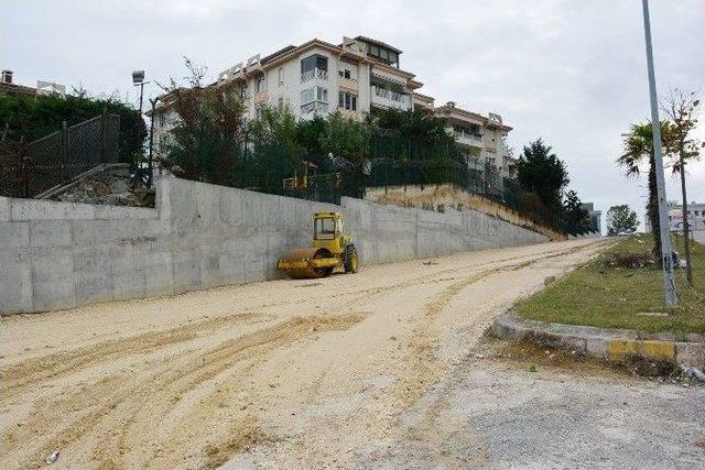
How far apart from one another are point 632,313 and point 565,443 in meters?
4.76

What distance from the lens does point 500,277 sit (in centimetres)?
1702

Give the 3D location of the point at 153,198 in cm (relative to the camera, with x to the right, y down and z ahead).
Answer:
(-566, -104, 1631)

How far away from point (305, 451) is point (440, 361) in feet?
9.98

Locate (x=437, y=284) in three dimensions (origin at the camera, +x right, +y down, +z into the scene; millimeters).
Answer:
(2381, 1382, 15969)

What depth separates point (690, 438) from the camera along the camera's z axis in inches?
174

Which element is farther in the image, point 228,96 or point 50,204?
point 228,96

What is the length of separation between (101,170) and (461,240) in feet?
75.8

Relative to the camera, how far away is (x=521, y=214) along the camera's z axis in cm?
4772

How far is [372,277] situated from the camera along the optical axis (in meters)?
19.8

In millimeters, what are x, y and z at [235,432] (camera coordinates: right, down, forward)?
(-965, 1622, 4711)

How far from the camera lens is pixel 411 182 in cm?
3309

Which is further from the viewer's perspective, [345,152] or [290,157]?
[345,152]

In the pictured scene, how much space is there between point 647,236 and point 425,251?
17.8 m

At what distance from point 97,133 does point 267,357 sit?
11588 mm

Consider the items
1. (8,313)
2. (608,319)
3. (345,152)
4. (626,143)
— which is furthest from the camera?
(345,152)

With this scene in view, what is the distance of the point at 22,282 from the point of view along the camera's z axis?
12.0 meters

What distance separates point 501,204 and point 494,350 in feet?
125

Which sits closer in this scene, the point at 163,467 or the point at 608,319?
the point at 163,467

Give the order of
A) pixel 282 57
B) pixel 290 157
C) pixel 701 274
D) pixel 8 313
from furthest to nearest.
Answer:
pixel 282 57 > pixel 290 157 > pixel 701 274 > pixel 8 313

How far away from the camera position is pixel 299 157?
23.5 m

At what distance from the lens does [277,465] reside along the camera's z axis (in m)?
4.07

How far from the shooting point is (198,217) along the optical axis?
55.8ft
